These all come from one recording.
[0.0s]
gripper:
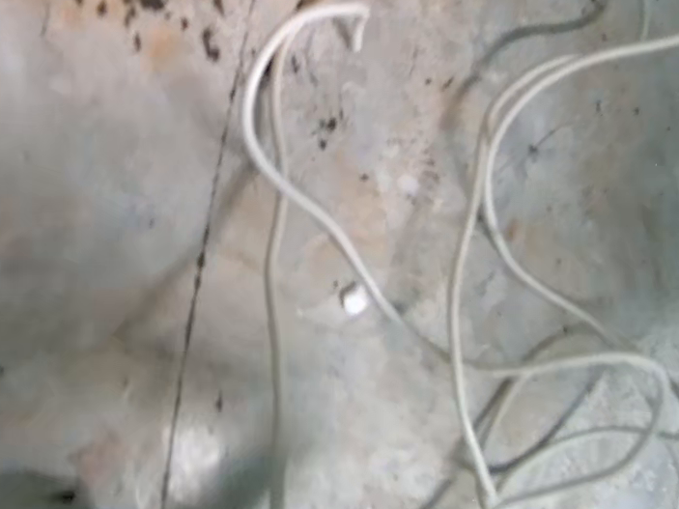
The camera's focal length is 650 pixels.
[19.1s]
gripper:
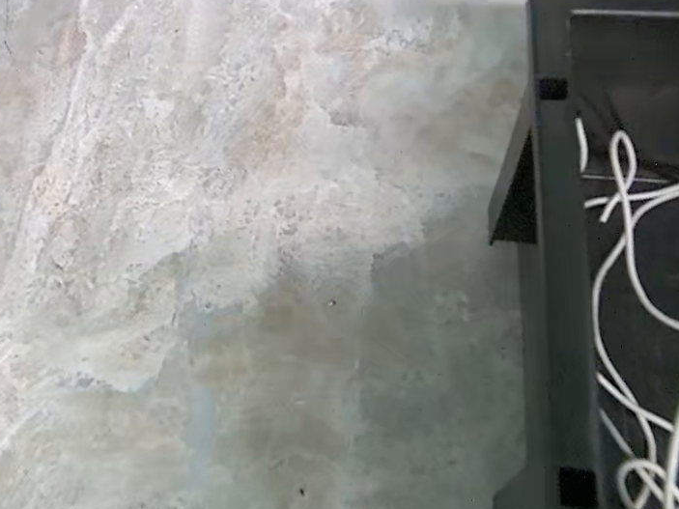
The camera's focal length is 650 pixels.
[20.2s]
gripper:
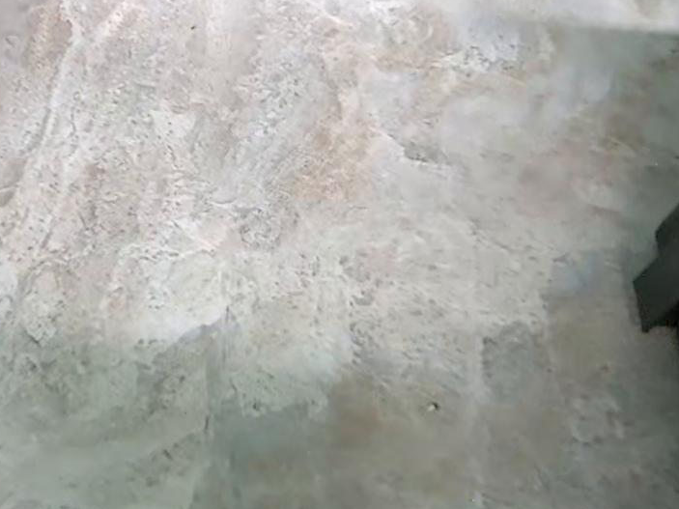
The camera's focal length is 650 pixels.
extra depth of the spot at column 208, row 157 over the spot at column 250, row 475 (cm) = 4.1
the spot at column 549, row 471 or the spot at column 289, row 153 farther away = spot at column 289, row 153
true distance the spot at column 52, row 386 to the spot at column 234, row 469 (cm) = 5.2
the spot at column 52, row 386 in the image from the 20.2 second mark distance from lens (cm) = 16.9
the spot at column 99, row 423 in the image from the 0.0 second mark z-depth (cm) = 9.7
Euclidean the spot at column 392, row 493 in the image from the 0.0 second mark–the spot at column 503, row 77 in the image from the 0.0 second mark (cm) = 8.1
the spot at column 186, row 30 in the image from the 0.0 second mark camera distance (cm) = 9.8
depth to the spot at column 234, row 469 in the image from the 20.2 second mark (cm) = 16.5
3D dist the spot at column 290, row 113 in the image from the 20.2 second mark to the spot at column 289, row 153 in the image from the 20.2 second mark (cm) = 1.6
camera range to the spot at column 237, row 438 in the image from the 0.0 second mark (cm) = 11.1
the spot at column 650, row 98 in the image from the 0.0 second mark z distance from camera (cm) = 17.0
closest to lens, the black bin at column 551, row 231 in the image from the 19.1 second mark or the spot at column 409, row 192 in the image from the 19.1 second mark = black bin at column 551, row 231 in the image from the 19.1 second mark
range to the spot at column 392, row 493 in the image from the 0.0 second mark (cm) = 13.1
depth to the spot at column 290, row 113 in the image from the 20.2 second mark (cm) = 21.5
